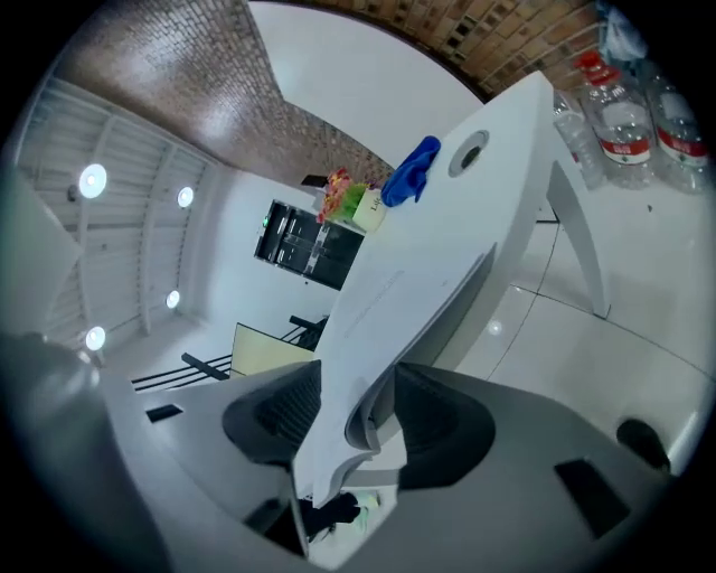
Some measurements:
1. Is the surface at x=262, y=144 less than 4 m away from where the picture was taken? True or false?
true
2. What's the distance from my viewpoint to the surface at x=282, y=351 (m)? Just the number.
2.24
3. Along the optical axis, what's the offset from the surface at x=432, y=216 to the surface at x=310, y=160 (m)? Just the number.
2.03
